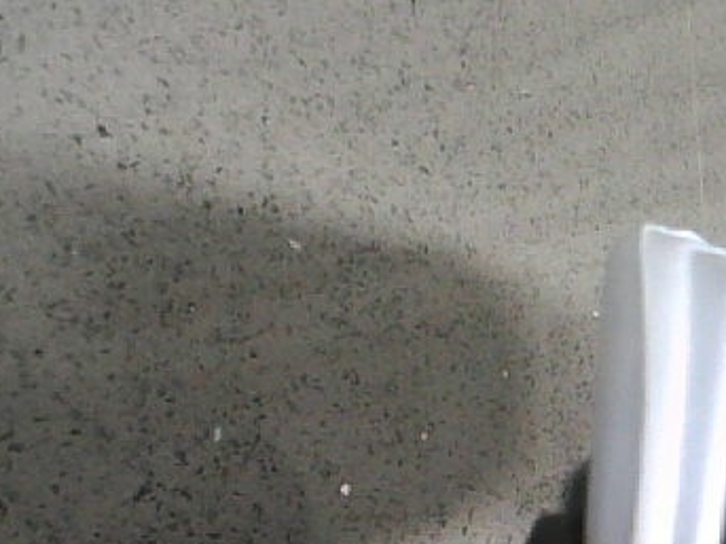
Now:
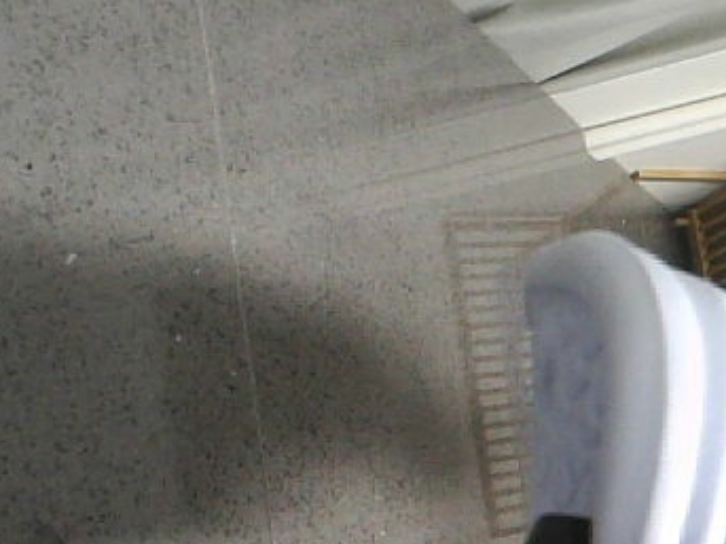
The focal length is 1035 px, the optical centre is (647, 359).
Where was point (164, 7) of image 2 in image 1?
[666, 97]
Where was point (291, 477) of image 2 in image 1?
out of view
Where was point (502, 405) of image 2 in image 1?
out of view
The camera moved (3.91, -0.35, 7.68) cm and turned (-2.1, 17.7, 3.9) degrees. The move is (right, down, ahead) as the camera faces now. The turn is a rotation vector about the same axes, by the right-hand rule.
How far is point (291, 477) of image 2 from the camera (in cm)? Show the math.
Match in image 1: out of view, so can't triangulate
Estimated depth ≈ 46.7 cm
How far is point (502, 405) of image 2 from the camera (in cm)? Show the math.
Match in image 1: out of view, so can't triangulate
Estimated depth ≈ 74.7 cm
